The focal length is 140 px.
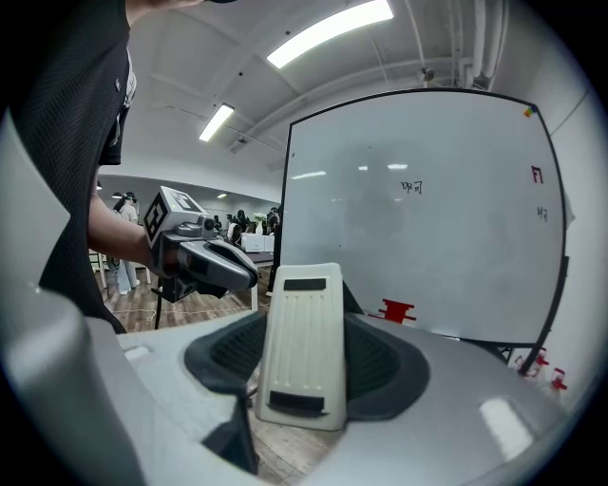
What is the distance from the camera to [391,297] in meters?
0.455

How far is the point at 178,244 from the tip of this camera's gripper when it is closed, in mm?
166

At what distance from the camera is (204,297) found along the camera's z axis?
2.186 m

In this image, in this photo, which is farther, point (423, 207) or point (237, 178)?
point (237, 178)

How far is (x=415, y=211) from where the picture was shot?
0.405 m

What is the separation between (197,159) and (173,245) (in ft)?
15.677

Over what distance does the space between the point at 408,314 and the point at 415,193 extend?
0.428 meters

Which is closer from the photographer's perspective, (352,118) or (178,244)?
(178,244)

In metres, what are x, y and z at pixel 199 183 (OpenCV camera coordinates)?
(-3.087, -1.688, 3.494)

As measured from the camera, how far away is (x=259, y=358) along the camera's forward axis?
0.081m

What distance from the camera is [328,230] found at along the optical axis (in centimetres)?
60.2

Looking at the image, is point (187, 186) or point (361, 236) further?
point (187, 186)

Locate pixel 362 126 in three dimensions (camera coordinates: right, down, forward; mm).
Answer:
(243, -481, 484)

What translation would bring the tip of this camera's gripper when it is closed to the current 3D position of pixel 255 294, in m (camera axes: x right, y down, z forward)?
(-0.700, 0.717, 1.822)

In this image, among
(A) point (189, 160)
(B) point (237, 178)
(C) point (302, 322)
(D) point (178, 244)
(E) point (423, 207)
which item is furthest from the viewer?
(B) point (237, 178)

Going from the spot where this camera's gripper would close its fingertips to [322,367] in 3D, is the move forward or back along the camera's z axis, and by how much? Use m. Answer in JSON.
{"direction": "back", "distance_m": 0.039}

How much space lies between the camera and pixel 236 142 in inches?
135.18

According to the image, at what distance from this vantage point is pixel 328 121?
57.7 centimetres

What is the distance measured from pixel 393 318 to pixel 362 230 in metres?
0.356

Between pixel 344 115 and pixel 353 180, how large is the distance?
345mm

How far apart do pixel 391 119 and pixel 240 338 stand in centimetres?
74.2

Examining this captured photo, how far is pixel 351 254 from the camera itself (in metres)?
0.545

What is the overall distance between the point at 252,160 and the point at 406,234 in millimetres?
5341

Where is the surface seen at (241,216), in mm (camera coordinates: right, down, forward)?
(-1655, -642, 3593)

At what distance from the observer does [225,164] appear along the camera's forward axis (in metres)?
3.877

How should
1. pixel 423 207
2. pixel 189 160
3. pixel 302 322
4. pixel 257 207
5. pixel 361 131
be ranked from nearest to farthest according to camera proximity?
pixel 302 322, pixel 423 207, pixel 361 131, pixel 189 160, pixel 257 207

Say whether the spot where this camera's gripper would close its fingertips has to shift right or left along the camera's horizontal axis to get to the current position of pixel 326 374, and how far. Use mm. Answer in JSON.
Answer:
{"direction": "right", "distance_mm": 20}
